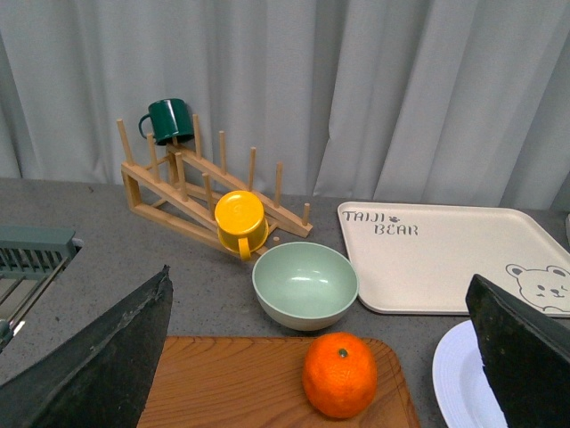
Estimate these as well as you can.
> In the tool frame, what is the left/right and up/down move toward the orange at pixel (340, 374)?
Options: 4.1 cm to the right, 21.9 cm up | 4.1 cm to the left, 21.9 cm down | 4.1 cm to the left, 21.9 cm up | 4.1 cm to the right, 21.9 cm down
4.1 cm to the right, 21.9 cm down
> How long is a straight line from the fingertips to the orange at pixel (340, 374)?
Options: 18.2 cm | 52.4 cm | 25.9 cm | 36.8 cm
25.9 cm
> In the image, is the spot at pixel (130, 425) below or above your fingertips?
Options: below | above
below
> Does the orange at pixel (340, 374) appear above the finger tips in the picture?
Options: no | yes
no
